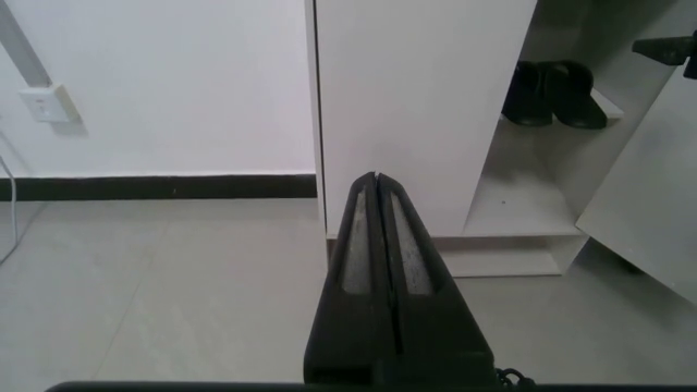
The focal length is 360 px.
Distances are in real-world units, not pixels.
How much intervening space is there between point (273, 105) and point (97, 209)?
421 mm

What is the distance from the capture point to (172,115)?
614mm

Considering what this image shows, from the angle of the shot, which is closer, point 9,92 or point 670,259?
point 670,259

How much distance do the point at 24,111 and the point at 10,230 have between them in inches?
9.14

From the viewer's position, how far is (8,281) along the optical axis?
1.909 ft

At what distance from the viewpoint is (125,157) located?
2.163ft

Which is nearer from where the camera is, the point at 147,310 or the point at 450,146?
the point at 450,146

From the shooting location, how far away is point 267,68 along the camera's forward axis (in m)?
0.569

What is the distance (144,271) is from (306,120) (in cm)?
38.1

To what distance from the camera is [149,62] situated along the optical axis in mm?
557

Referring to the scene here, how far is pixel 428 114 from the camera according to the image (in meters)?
0.390

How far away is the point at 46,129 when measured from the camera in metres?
0.619

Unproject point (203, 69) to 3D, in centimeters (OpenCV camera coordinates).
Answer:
(-23.2, -21.4, 56.7)

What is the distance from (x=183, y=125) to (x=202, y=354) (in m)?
0.384

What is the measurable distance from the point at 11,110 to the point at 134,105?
0.690 feet

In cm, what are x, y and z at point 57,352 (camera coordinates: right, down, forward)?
(-41.2, 21.5, 49.7)

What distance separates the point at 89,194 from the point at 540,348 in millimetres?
851

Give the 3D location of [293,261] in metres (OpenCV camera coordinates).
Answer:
(-0.092, 0.105, 0.616)

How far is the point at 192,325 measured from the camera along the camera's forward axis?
1.735 ft

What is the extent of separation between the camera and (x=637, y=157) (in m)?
0.425
